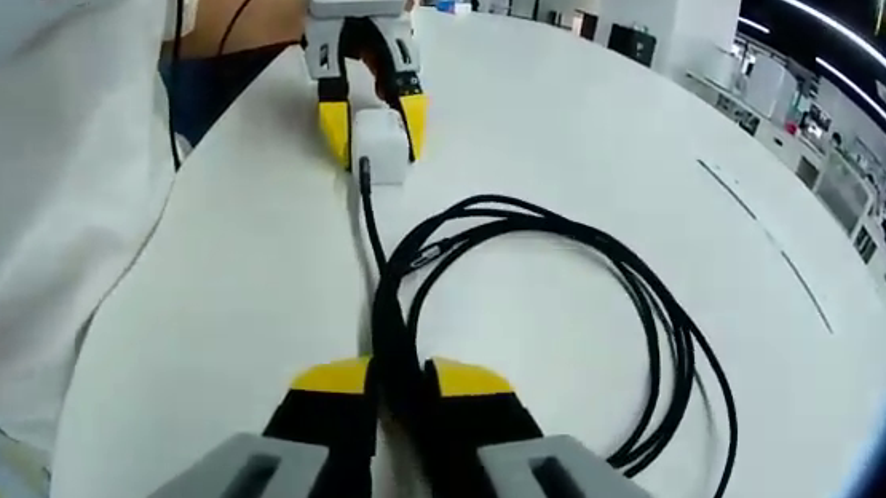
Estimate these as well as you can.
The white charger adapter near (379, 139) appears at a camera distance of 20.4 cm.
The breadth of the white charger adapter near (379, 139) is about 3.6 cm.
